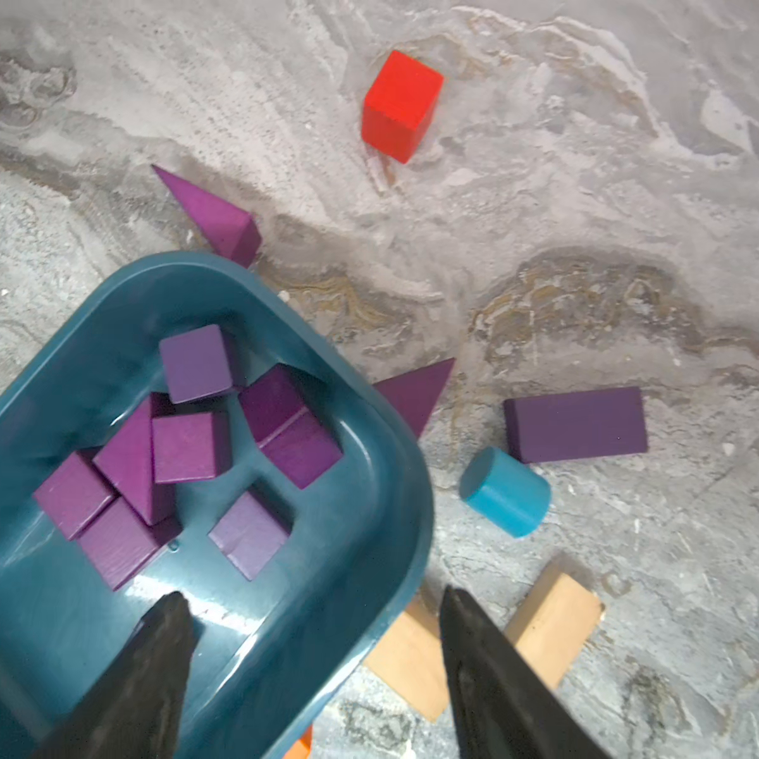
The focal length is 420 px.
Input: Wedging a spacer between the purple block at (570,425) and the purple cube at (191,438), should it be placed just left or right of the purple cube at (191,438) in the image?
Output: right
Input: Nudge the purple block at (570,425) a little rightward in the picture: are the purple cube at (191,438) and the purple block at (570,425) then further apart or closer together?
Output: further apart
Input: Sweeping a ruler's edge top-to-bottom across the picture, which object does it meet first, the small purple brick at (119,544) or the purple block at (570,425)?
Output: the purple block
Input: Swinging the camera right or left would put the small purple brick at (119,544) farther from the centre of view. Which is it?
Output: right
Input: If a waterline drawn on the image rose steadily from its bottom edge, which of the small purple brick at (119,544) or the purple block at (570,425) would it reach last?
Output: the purple block
